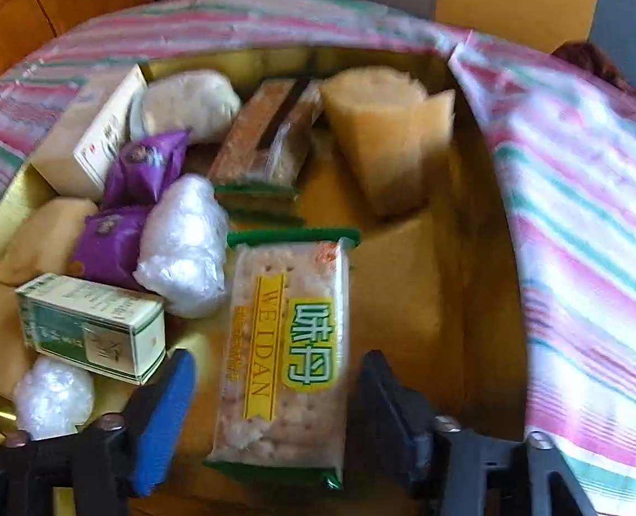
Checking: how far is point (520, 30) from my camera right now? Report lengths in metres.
0.562

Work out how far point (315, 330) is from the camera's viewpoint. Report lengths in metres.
0.127

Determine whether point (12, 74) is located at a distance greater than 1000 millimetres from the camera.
No.

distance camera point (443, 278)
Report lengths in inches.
6.6

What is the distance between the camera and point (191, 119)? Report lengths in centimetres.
19.3

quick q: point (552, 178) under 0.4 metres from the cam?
Yes.

